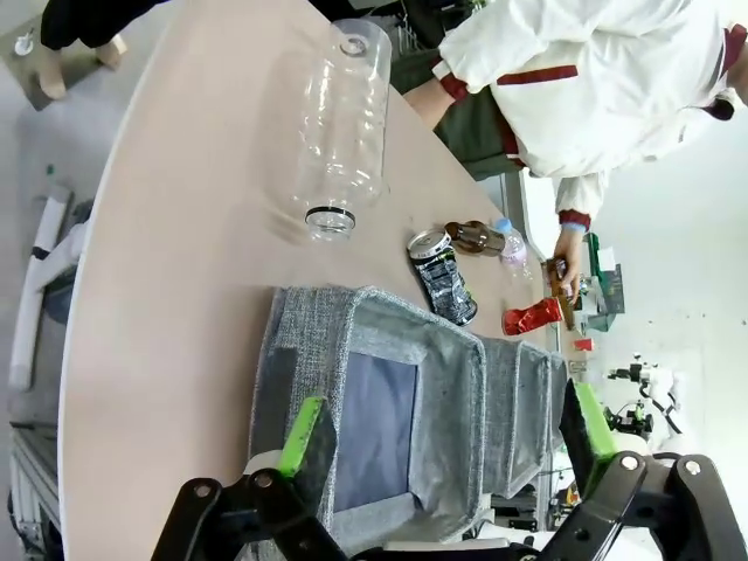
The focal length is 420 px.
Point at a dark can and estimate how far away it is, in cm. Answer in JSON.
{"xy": [429, 250], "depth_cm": 50.4}
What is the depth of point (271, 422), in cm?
28.5
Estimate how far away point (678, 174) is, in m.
2.536
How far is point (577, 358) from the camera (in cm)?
236.3
